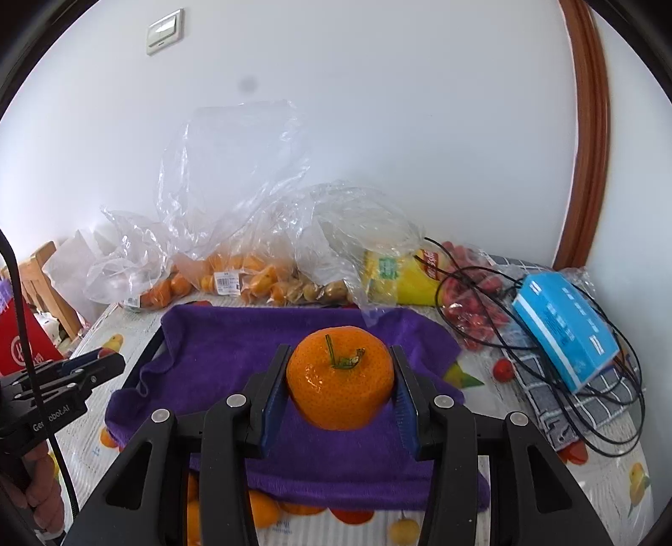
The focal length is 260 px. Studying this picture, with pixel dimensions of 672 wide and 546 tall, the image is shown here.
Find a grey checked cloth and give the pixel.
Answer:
(588, 403)

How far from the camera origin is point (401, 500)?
0.437 ft

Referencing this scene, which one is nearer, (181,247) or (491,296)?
(181,247)

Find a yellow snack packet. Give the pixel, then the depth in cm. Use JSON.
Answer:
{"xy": [402, 277], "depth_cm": 34.8}

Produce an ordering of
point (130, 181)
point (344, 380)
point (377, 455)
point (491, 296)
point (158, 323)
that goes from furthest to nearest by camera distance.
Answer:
point (130, 181)
point (158, 323)
point (491, 296)
point (377, 455)
point (344, 380)

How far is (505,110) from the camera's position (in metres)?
0.31

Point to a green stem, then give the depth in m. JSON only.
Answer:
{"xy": [343, 363], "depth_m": 0.091}

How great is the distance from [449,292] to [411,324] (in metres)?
0.09

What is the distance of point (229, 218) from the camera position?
9.22 inches

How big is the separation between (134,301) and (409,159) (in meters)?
0.51

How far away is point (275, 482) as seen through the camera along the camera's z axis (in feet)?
0.47

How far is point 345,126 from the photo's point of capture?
1.198ft

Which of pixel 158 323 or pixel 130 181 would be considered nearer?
pixel 158 323

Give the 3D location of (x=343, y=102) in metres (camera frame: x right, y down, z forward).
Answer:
(0.010, -0.268, 0.344)

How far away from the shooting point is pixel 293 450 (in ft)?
0.63

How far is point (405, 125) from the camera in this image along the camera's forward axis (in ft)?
1.17

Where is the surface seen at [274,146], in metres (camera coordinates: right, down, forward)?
(-0.077, -0.158, 0.289)

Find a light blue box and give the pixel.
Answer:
[563, 327]

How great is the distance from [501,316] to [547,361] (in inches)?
3.49

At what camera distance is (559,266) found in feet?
1.37

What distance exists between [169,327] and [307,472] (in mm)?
260
